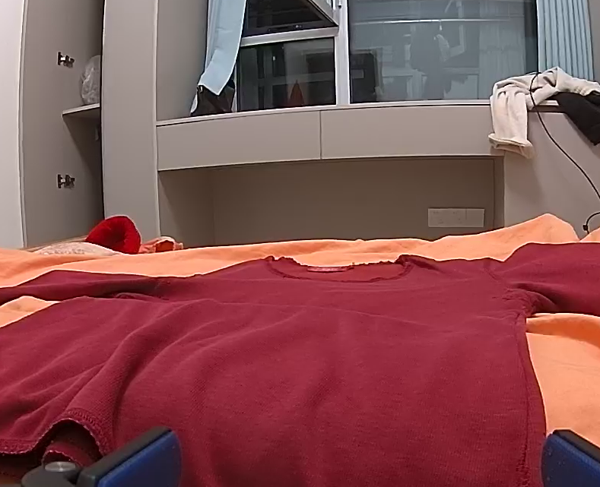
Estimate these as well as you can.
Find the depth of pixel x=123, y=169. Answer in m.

2.24 metres.

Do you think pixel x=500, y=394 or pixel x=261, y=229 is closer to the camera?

Pixel x=500, y=394.

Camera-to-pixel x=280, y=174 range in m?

2.57 metres.

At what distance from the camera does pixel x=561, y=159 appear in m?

1.79 metres.

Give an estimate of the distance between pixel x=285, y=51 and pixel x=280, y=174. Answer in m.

0.69 metres.

